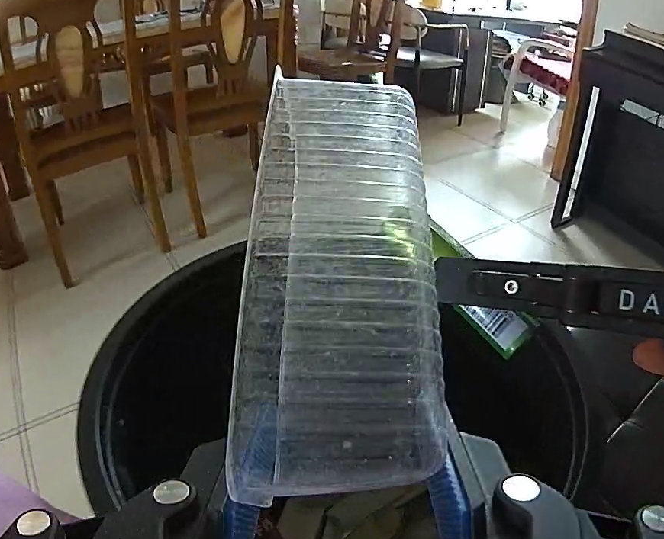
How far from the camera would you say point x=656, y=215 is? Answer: 5.1 ft
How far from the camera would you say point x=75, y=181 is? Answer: 6.8 ft
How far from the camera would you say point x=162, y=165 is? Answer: 6.3 ft
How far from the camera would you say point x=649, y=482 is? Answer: 1.2 ft
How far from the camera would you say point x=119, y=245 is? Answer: 5.3 ft
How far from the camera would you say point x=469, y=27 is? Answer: 8.5 ft
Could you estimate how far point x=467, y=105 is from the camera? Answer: 9.5 ft
